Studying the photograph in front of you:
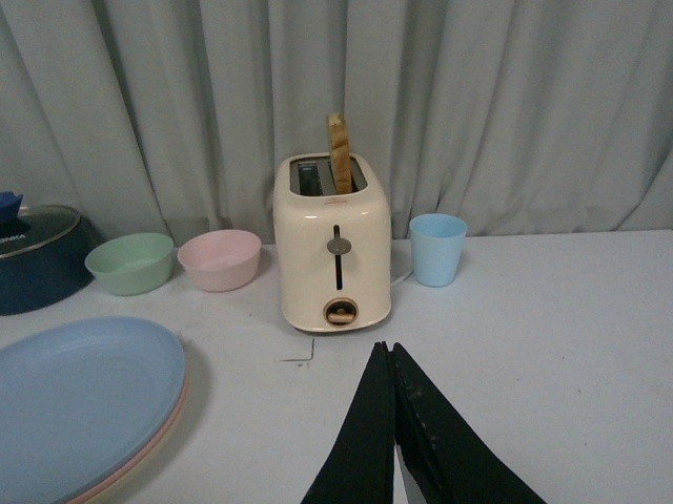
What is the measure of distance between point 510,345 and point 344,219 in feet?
0.81

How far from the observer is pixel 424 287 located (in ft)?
1.93

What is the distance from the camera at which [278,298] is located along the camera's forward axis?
0.57 metres

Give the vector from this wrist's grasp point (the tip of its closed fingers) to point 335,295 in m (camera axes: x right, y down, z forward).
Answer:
(-0.009, 0.020, 0.362)

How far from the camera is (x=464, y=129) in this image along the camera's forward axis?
1.926 feet

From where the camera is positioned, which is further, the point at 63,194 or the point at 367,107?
the point at 63,194

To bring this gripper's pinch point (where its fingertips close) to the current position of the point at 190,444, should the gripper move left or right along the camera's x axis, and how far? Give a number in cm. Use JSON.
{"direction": "left", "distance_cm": 14.1}

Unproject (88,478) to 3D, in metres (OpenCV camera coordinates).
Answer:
(-0.181, 0.162, 0.302)

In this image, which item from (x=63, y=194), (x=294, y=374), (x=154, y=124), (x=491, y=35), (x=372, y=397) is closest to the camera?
(x=372, y=397)

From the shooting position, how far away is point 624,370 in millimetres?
447

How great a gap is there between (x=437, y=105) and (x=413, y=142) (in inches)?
2.56

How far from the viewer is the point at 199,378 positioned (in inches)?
17.68

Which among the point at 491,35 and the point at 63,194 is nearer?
the point at 491,35

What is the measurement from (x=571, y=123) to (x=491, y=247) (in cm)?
21.2

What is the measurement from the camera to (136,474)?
0.35 metres

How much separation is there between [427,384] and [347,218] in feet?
1.16

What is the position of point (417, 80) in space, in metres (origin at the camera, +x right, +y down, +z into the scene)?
(0.110, -0.239, 0.564)

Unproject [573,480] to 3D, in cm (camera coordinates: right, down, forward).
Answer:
(19.7, 18.6, 34.5)

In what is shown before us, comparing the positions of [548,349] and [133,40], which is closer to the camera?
[548,349]

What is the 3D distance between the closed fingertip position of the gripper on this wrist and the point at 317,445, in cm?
31.0

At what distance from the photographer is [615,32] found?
1.714ft

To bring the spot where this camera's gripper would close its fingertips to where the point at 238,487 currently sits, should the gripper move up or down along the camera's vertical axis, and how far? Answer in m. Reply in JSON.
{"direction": "down", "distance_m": 0.168}

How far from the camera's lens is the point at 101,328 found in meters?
0.48

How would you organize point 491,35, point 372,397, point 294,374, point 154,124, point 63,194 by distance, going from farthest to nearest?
point 63,194 > point 154,124 > point 491,35 > point 294,374 > point 372,397

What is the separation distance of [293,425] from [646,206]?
65.9 cm

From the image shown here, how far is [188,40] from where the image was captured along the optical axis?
522mm

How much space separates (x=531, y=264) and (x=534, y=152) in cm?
16.6
